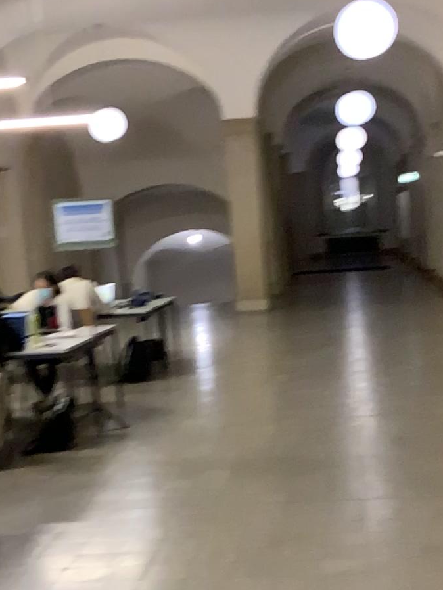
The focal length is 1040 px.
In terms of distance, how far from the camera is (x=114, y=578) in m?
4.56

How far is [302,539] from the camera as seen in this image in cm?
488

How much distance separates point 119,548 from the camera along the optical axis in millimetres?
4932

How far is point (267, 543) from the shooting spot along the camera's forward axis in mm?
4848
